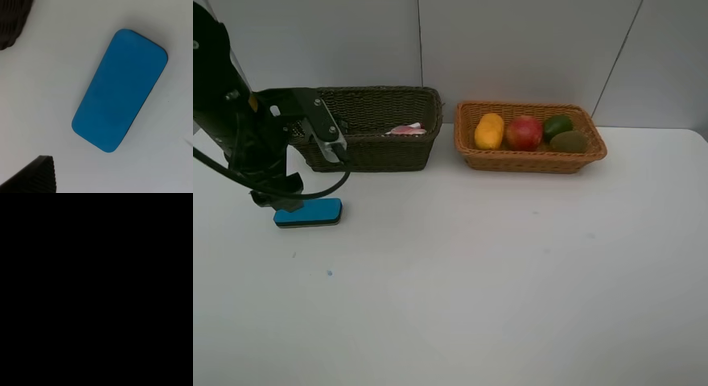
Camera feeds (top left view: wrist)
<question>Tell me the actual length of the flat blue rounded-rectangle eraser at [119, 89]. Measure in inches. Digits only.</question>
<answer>4</answer>
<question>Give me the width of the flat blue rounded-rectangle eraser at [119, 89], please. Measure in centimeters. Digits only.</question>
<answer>5</answer>
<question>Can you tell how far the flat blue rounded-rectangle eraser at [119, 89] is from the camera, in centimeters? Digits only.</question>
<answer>23</answer>
